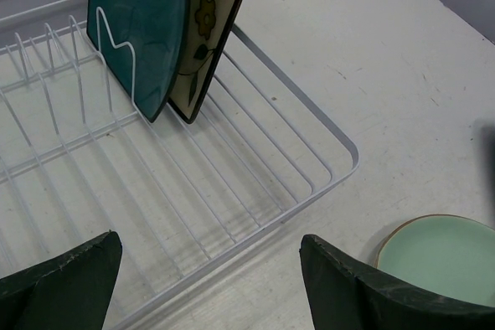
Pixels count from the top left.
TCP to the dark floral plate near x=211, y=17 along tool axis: 235 millimetres
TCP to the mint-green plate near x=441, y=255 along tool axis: 102 millimetres
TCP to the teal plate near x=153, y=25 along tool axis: 228 millimetres
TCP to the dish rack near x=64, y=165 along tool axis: 168 millimetres
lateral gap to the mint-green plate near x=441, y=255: 246 millimetres to the right
